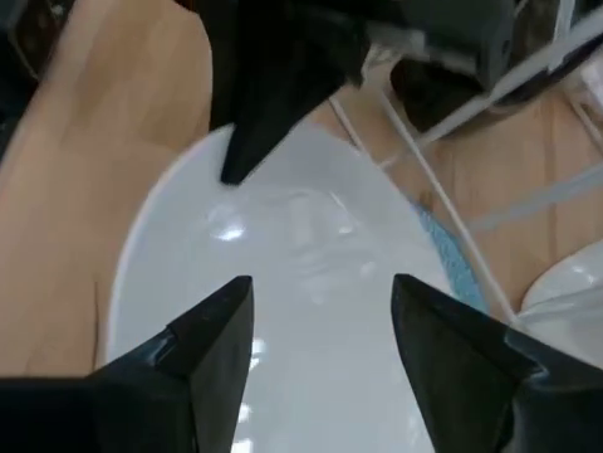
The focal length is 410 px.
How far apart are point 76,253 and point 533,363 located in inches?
9.53

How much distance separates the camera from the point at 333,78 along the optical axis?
196mm

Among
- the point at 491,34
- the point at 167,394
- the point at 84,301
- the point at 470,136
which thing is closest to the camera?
the point at 167,394

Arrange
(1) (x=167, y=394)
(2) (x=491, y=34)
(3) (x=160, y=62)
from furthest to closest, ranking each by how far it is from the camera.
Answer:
(3) (x=160, y=62), (2) (x=491, y=34), (1) (x=167, y=394)

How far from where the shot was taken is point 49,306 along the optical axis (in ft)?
0.74

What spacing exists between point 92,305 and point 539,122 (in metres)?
0.40

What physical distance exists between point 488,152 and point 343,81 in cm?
20.9

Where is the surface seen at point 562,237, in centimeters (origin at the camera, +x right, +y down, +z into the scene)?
(22.1, 0.9, 35.4)

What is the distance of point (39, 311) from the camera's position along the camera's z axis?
222 millimetres

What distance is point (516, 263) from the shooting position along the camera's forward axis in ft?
1.09

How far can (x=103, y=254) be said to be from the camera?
24.0 cm

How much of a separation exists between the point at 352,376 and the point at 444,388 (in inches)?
6.97

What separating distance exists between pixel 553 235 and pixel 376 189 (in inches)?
7.53

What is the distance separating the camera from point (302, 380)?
243 millimetres

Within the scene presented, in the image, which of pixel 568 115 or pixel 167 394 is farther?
pixel 568 115

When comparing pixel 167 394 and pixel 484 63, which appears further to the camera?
pixel 484 63

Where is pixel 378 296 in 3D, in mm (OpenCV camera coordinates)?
(49, 45, 265)

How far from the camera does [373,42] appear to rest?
0.18 m

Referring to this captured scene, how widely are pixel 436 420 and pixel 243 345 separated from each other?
0.149ft

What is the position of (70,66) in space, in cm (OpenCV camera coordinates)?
(-15.4, -10.7, 26.5)

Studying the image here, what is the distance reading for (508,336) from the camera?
7.0 centimetres

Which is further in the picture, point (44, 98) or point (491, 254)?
point (491, 254)

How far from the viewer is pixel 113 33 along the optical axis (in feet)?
0.92
